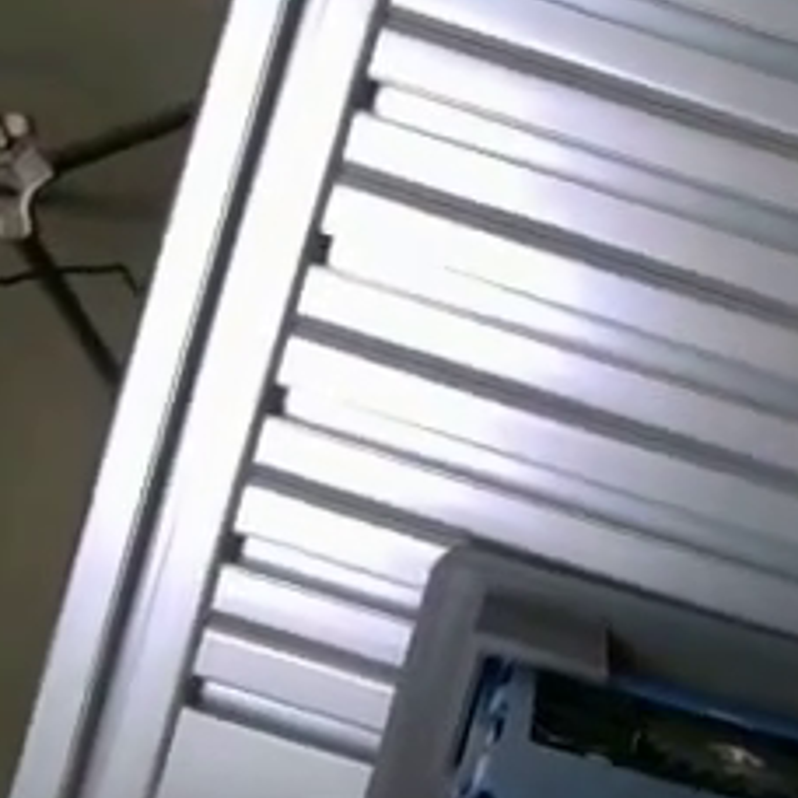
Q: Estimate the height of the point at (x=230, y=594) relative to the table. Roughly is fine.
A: 0 mm.
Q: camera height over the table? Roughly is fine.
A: 352 mm.
